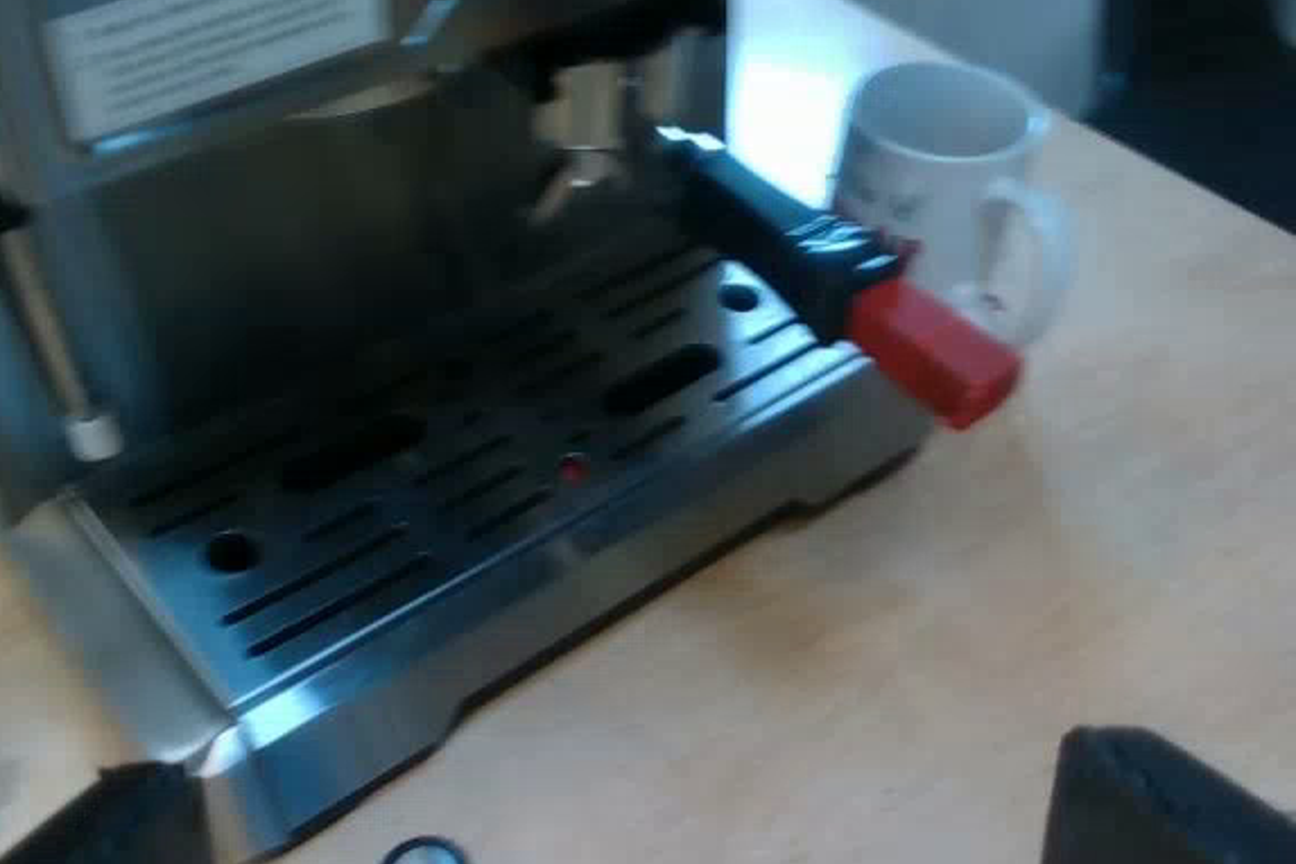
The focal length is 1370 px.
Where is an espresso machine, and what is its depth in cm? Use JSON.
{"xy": [374, 335], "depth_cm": 50.8}
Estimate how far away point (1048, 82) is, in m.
1.208
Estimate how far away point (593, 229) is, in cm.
55.0
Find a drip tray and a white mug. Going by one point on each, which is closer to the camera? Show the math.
Drip tray: pixel (378, 546), depth ≈ 44.5 cm
White mug: pixel (930, 188), depth ≈ 55.2 cm
Compare the depths: 44.5 < 55.2
Closer to the camera: drip tray
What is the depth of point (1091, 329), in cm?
62.7
